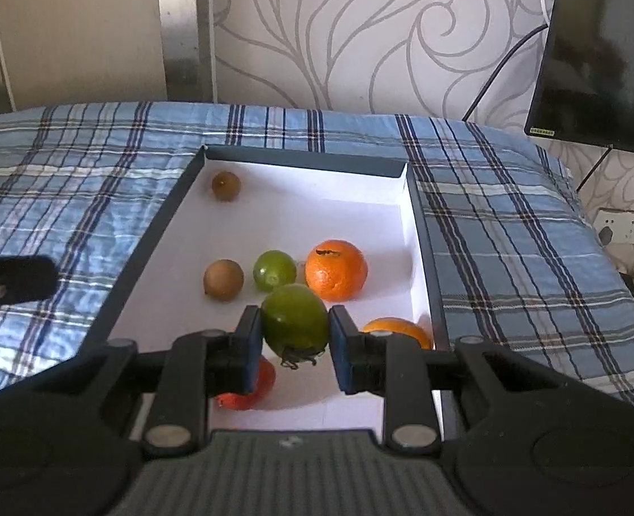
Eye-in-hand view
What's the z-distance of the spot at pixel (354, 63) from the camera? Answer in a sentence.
The distance from the camera to the spot at pixel (354, 63) is 0.538 m.
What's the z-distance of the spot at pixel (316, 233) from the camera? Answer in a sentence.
The distance from the camera to the spot at pixel (316, 233) is 0.310 m.
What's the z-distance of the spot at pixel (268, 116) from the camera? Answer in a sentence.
The distance from the camera to the spot at pixel (268, 116) is 0.429 m.
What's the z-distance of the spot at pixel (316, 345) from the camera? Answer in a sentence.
The distance from the camera to the spot at pixel (316, 345) is 0.138 m.
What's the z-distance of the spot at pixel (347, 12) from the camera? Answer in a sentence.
The distance from the camera to the spot at pixel (347, 12) is 0.488 m.
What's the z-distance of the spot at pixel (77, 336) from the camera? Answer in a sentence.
The distance from the camera to the spot at pixel (77, 336) is 0.228 m.
